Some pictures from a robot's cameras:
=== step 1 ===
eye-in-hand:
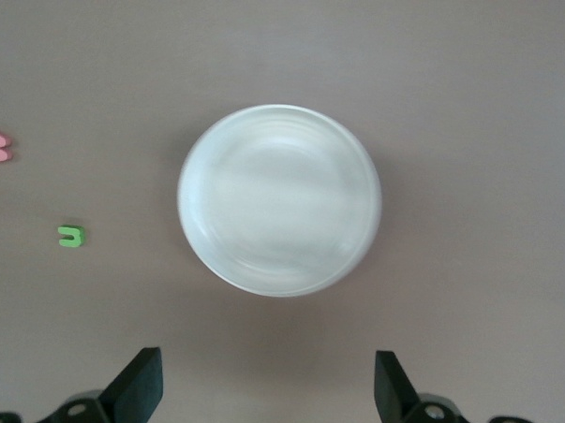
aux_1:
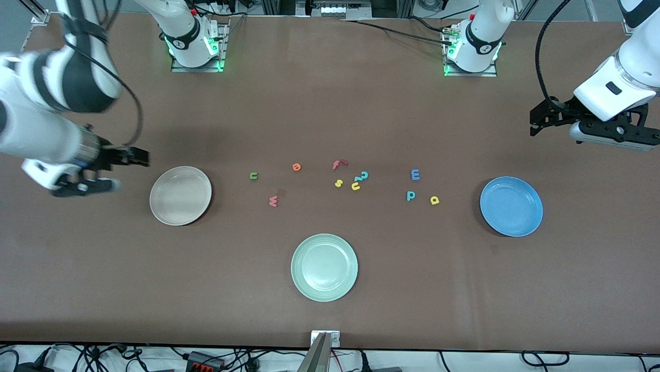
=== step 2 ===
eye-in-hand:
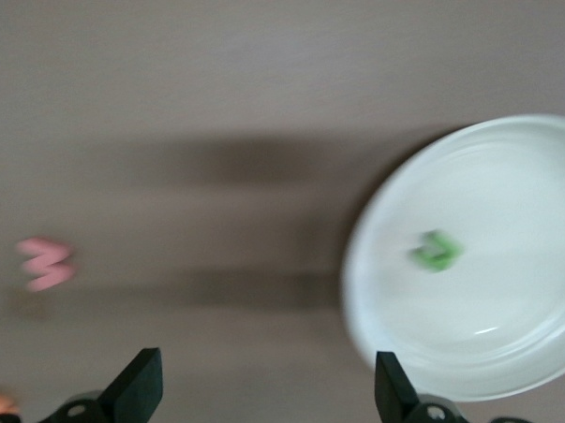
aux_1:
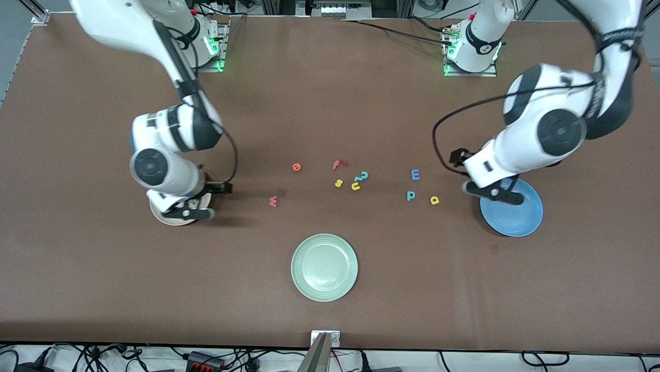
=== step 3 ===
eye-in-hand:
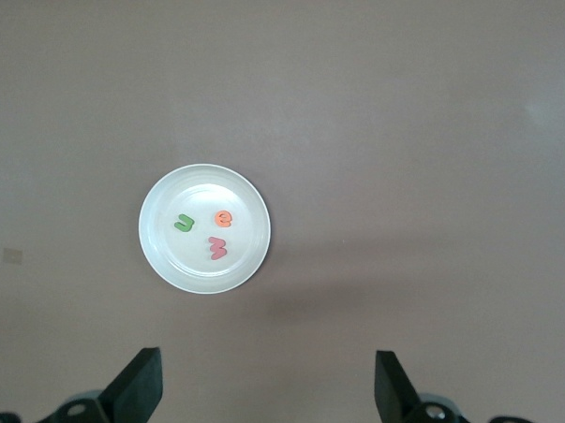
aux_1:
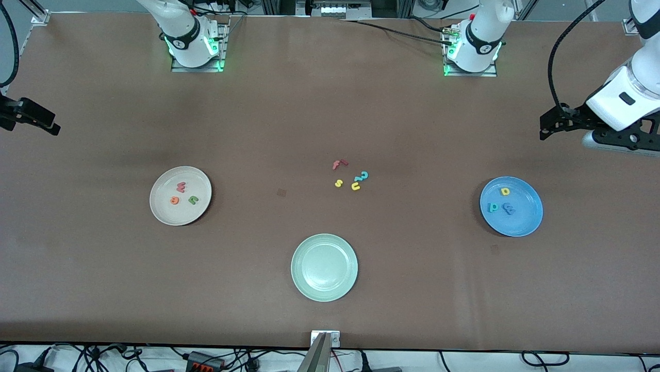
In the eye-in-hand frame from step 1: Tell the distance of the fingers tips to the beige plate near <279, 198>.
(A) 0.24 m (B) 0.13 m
(A)

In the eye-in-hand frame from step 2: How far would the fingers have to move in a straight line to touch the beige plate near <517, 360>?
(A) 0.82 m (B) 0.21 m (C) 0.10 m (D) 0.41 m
(B)

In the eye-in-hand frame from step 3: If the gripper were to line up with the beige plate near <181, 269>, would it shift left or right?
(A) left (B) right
(A)

